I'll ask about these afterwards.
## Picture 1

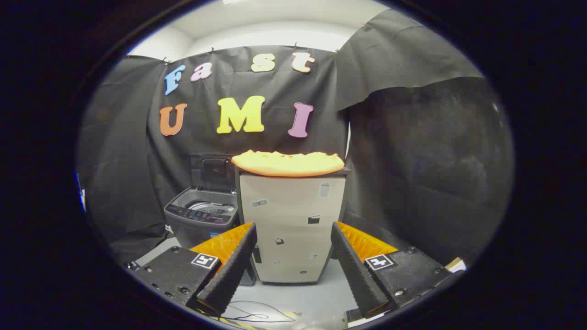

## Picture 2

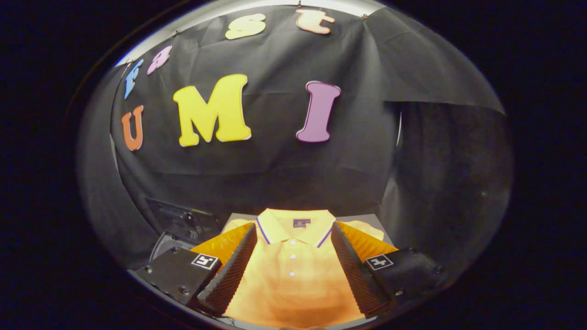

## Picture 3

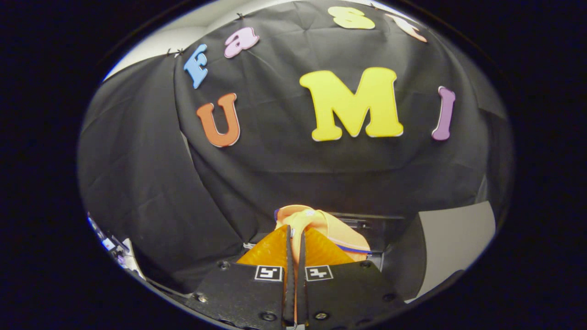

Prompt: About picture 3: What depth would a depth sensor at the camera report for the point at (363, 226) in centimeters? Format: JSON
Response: {"answer_cm": 35.6}

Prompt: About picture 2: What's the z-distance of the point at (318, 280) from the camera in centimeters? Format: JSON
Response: {"answer_cm": 18.2}

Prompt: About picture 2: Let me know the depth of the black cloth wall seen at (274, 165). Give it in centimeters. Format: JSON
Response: {"answer_cm": 65.6}

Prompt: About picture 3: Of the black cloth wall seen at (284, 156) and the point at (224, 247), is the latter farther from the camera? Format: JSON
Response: {"answer": true}

